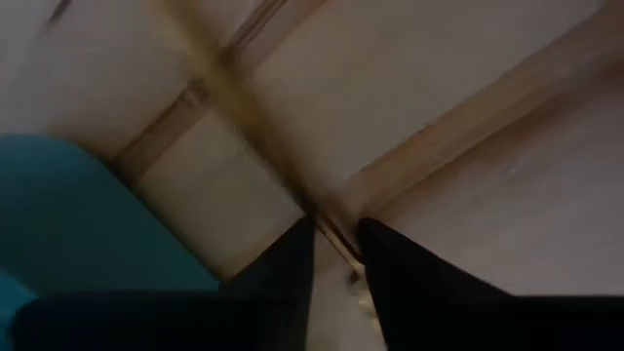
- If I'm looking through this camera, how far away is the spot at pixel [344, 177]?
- About 0.094 meters.
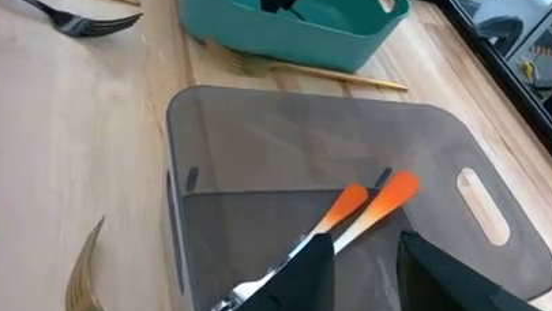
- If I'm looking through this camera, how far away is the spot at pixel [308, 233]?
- About 0.293 meters.
